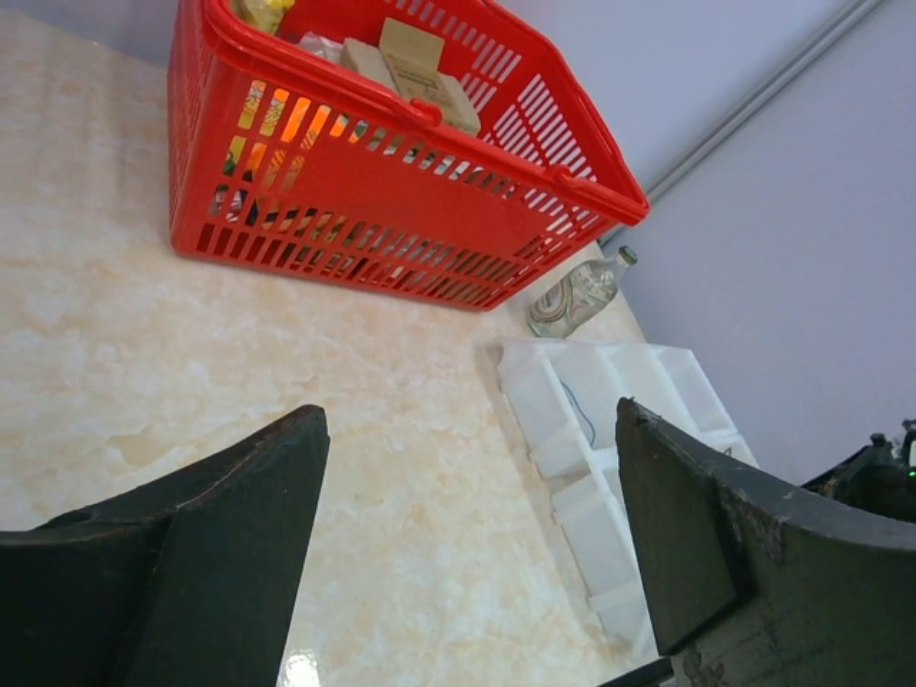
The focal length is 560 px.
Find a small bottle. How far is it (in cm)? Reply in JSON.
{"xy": [587, 289], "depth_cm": 70.7}
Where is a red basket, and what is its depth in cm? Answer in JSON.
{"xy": [348, 189], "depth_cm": 46.2}
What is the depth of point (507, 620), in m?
0.496
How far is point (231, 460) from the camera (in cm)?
10.2
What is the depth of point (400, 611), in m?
0.442
